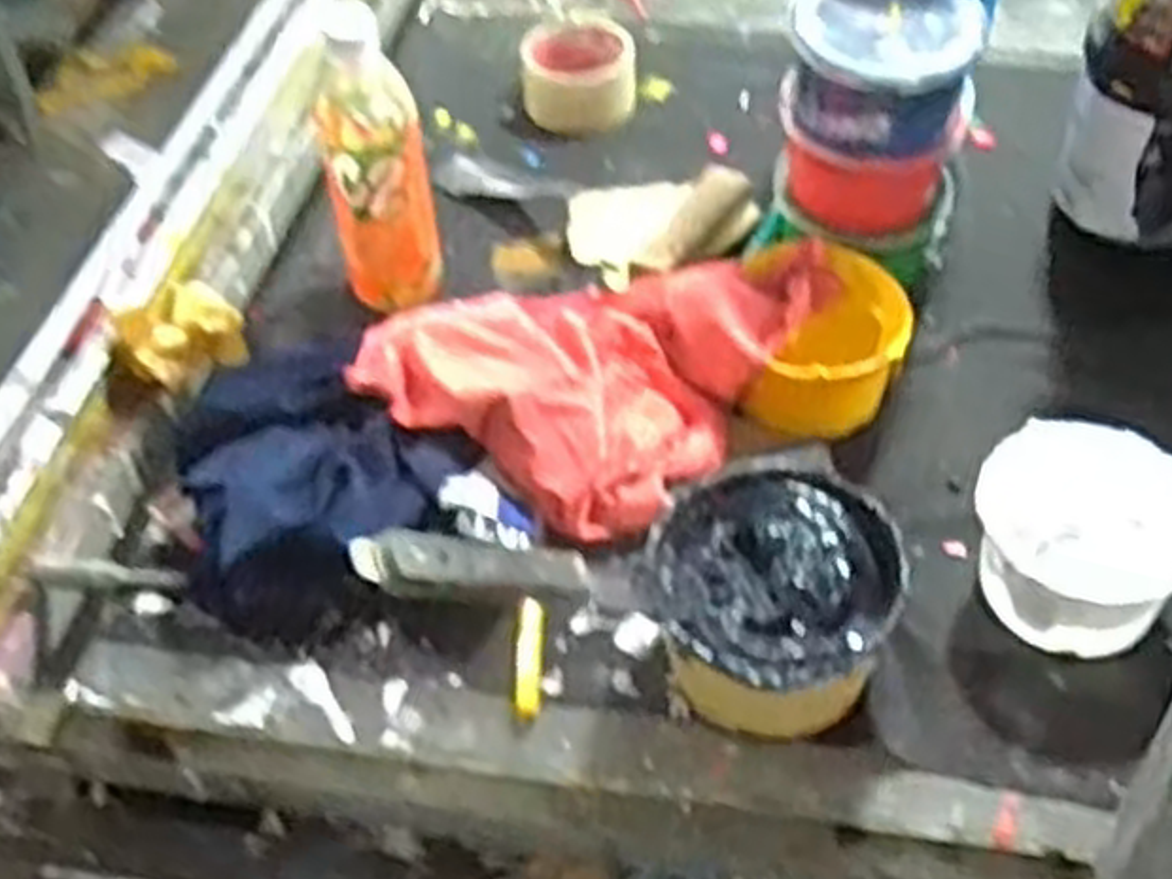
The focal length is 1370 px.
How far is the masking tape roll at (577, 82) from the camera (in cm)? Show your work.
Opposite edges: (579, 14), (579, 136)
Real size: about 9.8 cm
Size in pixels = 136 - 14 = 122 px
Distance from the camera = focal length * real size / size in pixels = 1370 * 9.8 / 122 = 110.0 cm
